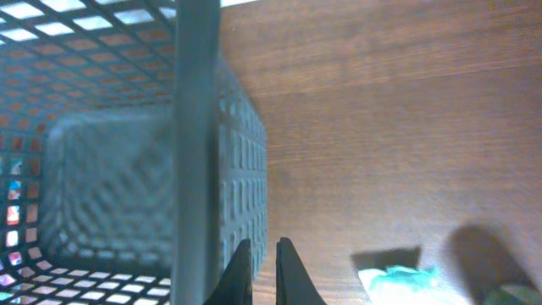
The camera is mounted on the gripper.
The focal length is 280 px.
**The surface at 126,109 — depth? A rough figure will do.**
It's 406 mm away.

**Depth reading at the surface at 530,135? A rough figure will do.**
It's roughly 311 mm from the lens.

**Give me the range from the camera to the surface at 60,37. A rough figure will do.**
228 mm from the camera.

**What distance separates the surface at 264,76 from the camera? A rough figure will do.**
The depth is 393 mm.

